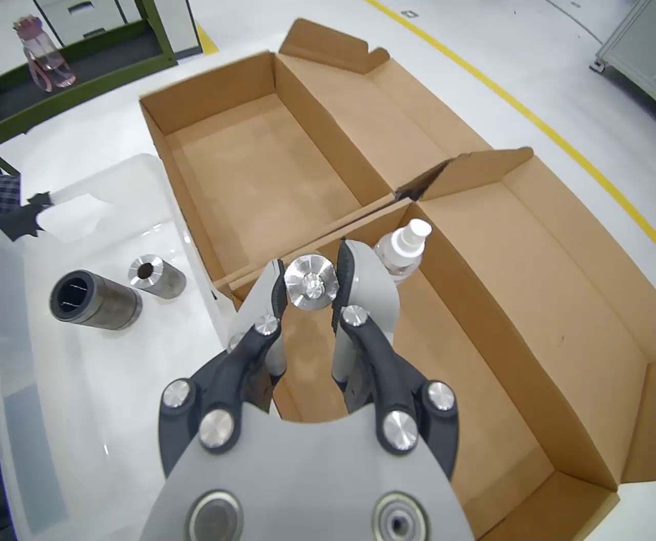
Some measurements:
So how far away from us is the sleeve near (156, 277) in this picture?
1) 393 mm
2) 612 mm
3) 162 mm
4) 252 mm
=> 4)
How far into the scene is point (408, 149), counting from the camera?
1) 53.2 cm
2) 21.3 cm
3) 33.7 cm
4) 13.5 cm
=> 3)
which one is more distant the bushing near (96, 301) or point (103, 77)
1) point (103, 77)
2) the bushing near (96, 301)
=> 1)
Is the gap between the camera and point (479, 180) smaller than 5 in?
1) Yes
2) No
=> 2)
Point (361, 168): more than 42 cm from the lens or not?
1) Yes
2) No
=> 2)
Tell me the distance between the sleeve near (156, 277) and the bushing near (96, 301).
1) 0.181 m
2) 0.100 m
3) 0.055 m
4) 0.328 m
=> 3)
